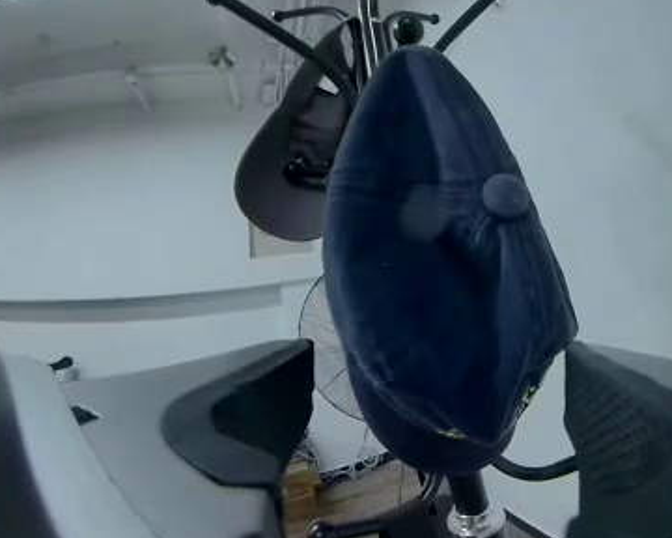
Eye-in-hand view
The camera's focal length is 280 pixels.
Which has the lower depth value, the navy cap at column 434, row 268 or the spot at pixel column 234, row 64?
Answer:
navy cap at column 434, row 268
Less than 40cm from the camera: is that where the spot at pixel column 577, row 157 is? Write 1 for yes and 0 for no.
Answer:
0
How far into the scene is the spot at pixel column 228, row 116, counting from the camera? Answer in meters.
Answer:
2.61
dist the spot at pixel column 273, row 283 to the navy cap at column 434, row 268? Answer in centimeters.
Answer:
239
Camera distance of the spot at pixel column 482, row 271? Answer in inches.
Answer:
3
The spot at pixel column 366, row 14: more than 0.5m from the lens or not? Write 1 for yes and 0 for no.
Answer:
0
